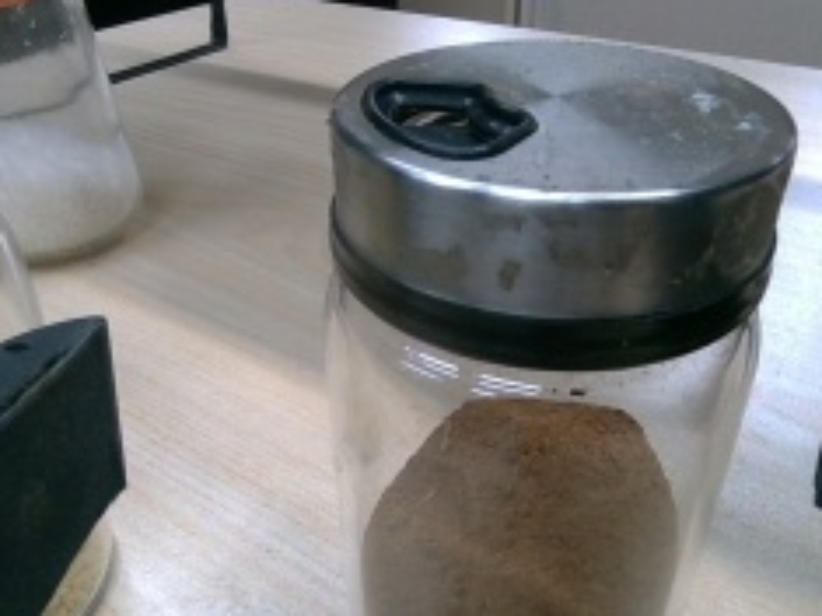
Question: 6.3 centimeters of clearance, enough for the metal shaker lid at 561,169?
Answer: yes

